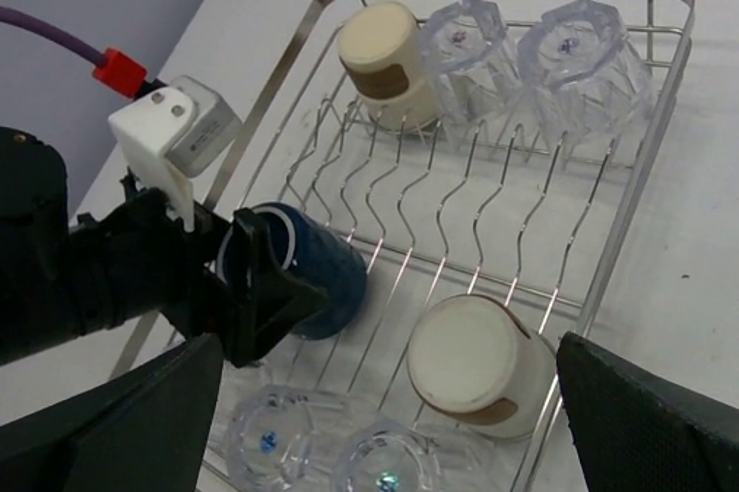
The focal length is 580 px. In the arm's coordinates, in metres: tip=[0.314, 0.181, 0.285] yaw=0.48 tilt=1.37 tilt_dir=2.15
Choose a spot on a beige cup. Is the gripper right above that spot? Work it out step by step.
Beige cup: pixel (387, 63)
Where the gripper would land: (540, 435)
Offset right in the image ≈ -0.081 m
Offset up in the image ≈ 0.278 m
Image right, in the arm's axes = (cos(yaw), sin(yaw)) = (cos(0.48), sin(0.48)) = (0.887, 0.462)
Image up, in the arm's axes = (-sin(yaw), cos(yaw)) = (-0.462, 0.887)
Move = offset right × image right + offset up × image up = -0.081 × (0.887, 0.462) + 0.278 × (-0.462, 0.887) = (-0.200, 0.209) m
Goal = tip + move = (0.314, 0.181) + (-0.200, 0.209) = (0.114, 0.390) m
Distance to move = √((-0.200)² + 0.209²) = 0.289 m
Lined up (within 0.02 m)? 0.289 ≥ 0.02, so no
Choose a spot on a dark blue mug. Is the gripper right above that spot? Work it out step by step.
Dark blue mug: pixel (341, 275)
Where the gripper would land: (540, 435)
Offset right in the image ≈ -0.143 m
Offset up in the image ≈ 0.134 m
Image right, in the arm's axes = (cos(yaw), sin(yaw)) = (cos(0.48), sin(0.48)) = (0.887, 0.462)
Image up, in the arm's axes = (-sin(yaw), cos(yaw)) = (-0.462, 0.887)
Move = offset right × image right + offset up × image up = -0.143 × (0.887, 0.462) + 0.134 × (-0.462, 0.887) = (-0.189, 0.053) m
Goal = tip + move = (0.314, 0.181) + (-0.189, 0.053) = (0.125, 0.234) m
Distance to move = √((-0.189)² + 0.053²) = 0.196 m
Lined up (within 0.02 m)? 0.196 ≥ 0.02, so no
